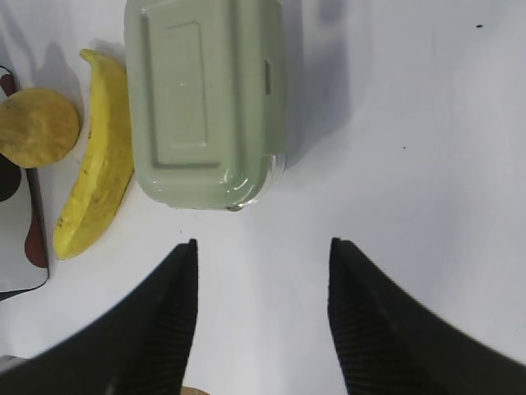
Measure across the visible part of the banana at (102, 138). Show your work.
Actual size ≈ 16.9 cm
Edges: (87, 248), (114, 57)
Apparent size = √((114 − 87)² + (248 − 57)²) = 193 px
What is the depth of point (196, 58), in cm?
22.9
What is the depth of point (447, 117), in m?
0.22
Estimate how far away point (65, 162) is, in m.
0.40
